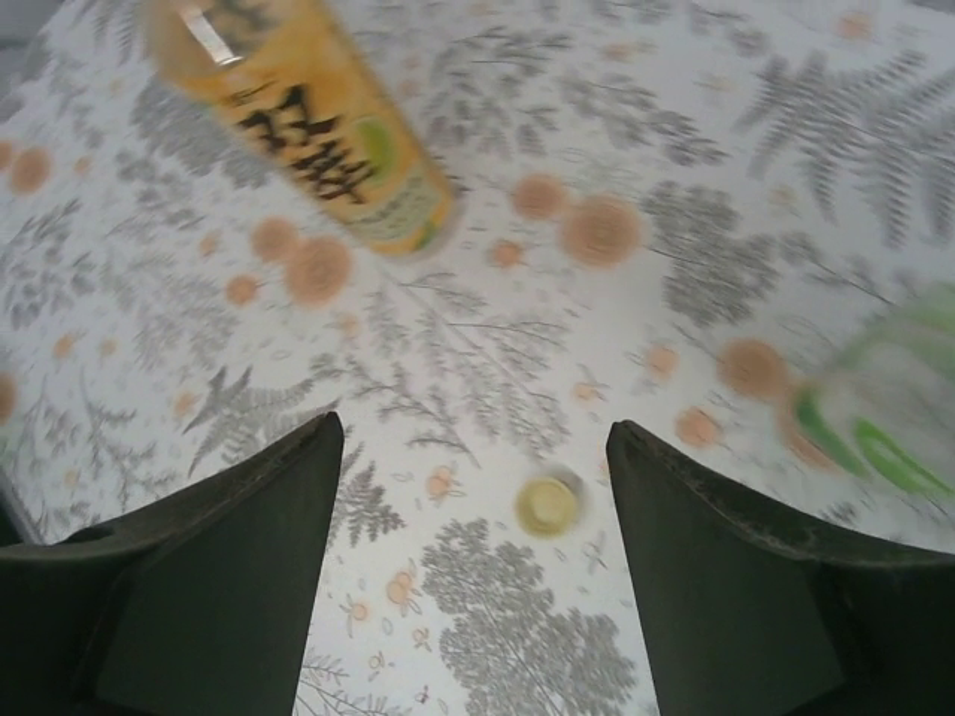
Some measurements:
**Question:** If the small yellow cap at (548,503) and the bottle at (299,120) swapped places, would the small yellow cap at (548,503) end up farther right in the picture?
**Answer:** no

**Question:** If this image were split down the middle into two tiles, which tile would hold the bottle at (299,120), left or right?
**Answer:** left

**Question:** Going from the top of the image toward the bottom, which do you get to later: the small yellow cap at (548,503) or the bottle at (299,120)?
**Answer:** the small yellow cap

